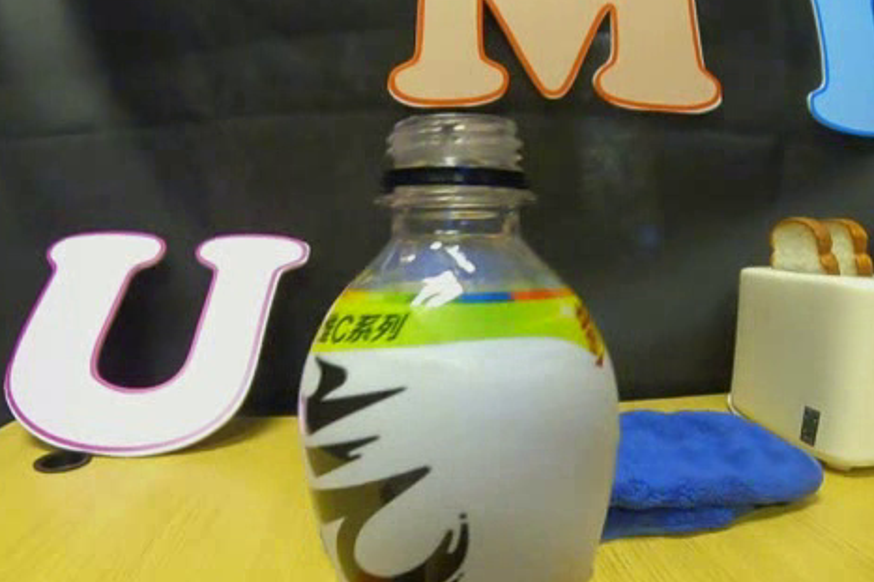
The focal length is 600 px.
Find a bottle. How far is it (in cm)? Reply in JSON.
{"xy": [455, 375], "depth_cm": 9.5}
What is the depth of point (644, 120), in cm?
56.7
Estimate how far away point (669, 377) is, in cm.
64.3
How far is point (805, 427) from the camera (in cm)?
42.0
